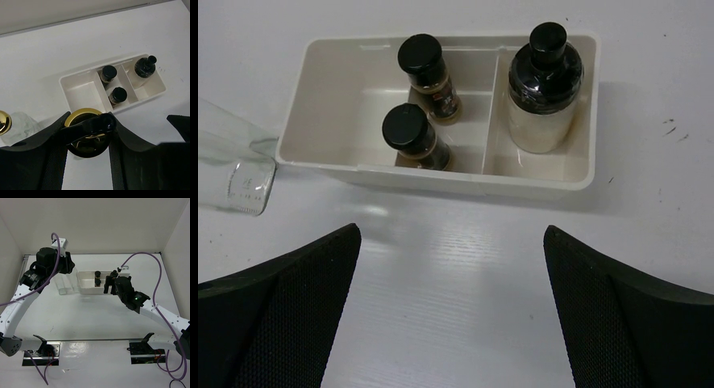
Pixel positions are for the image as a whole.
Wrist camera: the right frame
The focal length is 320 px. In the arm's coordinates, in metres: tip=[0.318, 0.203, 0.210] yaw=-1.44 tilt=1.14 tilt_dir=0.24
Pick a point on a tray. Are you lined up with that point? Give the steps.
Tray: pixel (440, 180)
Spot straight below the gripper: (502, 256)
Error right in the image ~ -0.042 m
Error up in the image ~ 0.061 m
Image right, in the arm's axes = (cos(yaw), sin(yaw)) = (cos(-1.44), sin(-1.44)) = (0.130, -0.991)
Image up, in the arm's axes = (-sin(yaw), cos(yaw)) = (0.991, 0.130)
Move = error right * image right + error up * image up = -0.042 * (0.130, -0.991) + 0.061 * (0.991, 0.130) = (0.055, 0.050) m
Goal = tip + move = (0.318, 0.203) + (0.055, 0.050) = (0.373, 0.253) m
Distance to move = sqrt(0.055**2 + 0.050**2) = 0.074 m
Lined up (within 0.02 m)? 0.074 >= 0.02, so no
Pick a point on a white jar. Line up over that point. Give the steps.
White jar: pixel (544, 105)
Spot straight below the gripper: (502, 256)
Error right in the image ~ 0.049 m
Error up in the image ~ 0.111 m
Image right, in the arm's axes = (cos(yaw), sin(yaw)) = (cos(-1.44), sin(-1.44)) = (0.130, -0.991)
Image up, in the arm's axes = (-sin(yaw), cos(yaw)) = (0.991, 0.130)
Move = error right * image right + error up * image up = 0.049 * (0.130, -0.991) + 0.111 * (0.991, 0.130) = (0.116, -0.034) m
Goal = tip + move = (0.318, 0.203) + (0.116, -0.034) = (0.434, 0.169) m
Distance to move = sqrt(0.116**2 + (-0.034)**2) = 0.121 m
Lined up before the move (within 0.02 m)? 0.121 >= 0.02, so no
